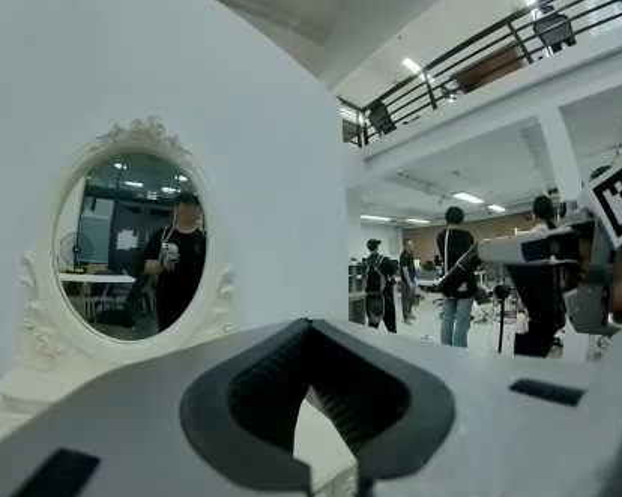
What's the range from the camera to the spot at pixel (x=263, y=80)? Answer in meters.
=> 0.797
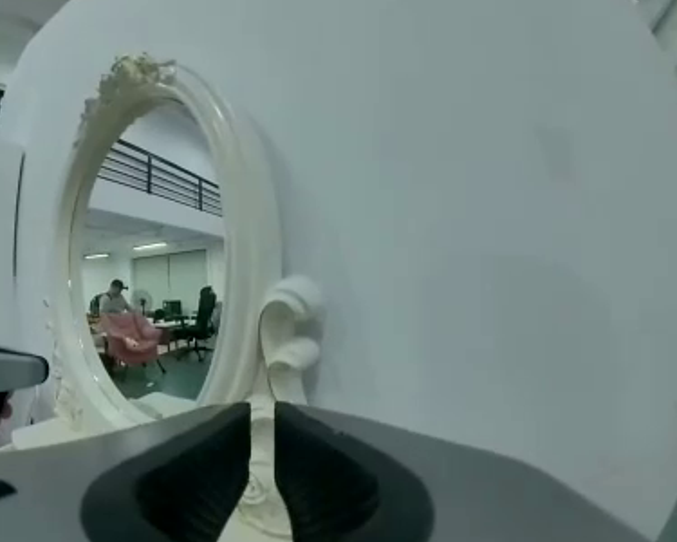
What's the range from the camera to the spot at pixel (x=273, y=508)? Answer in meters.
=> 0.264
